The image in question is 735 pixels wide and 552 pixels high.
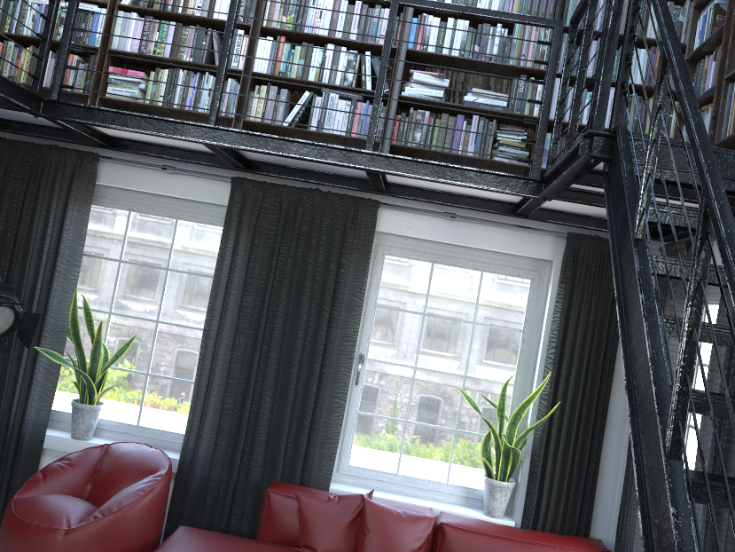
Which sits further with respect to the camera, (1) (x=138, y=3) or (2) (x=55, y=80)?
(1) (x=138, y=3)

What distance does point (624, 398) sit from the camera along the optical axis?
4.79m

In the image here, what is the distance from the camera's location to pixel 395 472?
5006 millimetres

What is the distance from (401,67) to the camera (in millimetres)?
4941

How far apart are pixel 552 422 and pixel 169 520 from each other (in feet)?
7.84

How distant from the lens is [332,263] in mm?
4800

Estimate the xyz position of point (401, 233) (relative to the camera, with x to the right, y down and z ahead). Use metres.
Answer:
(0.21, -0.26, 4.91)

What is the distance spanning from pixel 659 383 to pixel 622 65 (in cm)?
142

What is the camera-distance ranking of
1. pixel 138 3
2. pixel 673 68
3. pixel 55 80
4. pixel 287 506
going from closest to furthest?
pixel 673 68
pixel 55 80
pixel 287 506
pixel 138 3

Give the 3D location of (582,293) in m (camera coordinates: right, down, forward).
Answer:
(1.30, 0.10, 4.71)

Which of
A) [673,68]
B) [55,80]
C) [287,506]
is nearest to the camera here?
[673,68]

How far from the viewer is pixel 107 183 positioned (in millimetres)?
5044

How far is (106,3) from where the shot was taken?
4803mm

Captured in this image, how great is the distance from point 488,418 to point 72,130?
3.04 meters

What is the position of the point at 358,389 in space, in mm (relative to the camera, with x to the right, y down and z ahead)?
(-55, 714, 5011)

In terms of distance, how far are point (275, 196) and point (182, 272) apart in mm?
824

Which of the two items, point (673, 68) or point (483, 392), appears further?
point (483, 392)

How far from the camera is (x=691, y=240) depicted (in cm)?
179

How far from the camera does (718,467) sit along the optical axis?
3213mm

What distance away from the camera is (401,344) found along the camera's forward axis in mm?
5027

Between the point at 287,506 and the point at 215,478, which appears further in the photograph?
the point at 215,478

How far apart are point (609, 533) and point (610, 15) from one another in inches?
127

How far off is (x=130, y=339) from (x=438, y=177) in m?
2.33
